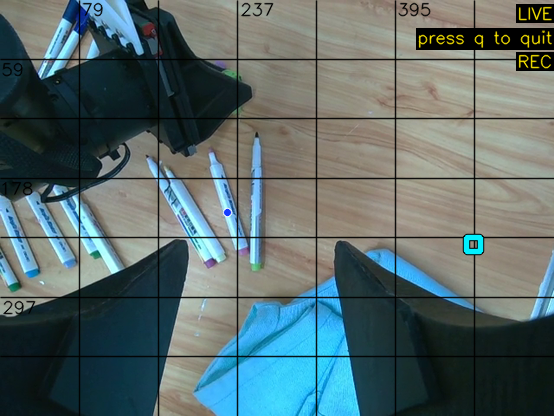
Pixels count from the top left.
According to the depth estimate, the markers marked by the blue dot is 33.0 cm from the camera.
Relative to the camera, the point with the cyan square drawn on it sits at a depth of 30.5 cm.
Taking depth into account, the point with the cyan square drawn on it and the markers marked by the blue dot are 23.1 cm apart.
